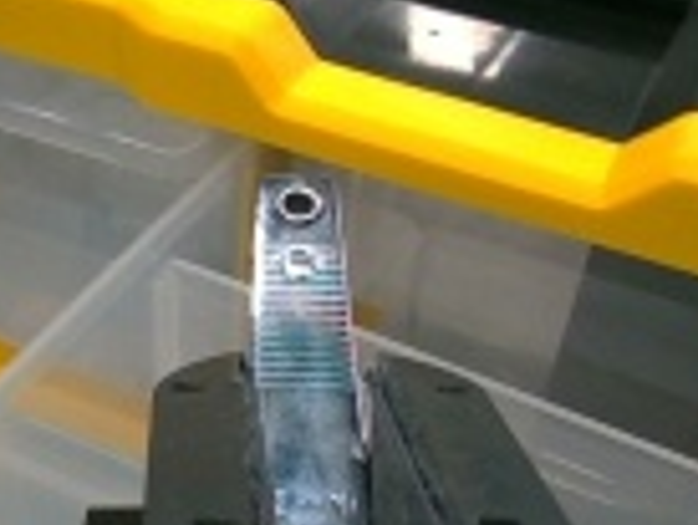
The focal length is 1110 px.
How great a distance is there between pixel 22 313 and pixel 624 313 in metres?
0.131

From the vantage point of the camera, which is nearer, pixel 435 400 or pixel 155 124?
pixel 435 400

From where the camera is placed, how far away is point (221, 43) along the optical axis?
178mm

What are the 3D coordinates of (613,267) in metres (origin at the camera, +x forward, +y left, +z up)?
(0.188, -0.043, -0.001)

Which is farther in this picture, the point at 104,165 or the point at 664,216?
the point at 104,165

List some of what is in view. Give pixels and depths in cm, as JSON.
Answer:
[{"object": "small metal nail clipper", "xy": [303, 405], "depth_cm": 11.0}]

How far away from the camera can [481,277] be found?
0.643ft

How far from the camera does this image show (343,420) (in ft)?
0.356

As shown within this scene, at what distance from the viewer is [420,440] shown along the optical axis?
8.9 centimetres

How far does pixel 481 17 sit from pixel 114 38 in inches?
2.65

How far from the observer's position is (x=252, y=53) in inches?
7.02

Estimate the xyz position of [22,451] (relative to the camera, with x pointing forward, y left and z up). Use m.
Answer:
(0.146, 0.045, -0.026)

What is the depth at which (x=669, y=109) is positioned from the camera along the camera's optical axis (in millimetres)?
178

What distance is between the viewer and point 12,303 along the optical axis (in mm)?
246

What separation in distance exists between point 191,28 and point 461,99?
0.044m

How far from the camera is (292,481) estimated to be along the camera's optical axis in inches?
3.94

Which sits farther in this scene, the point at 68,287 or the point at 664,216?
the point at 68,287

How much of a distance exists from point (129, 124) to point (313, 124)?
37mm
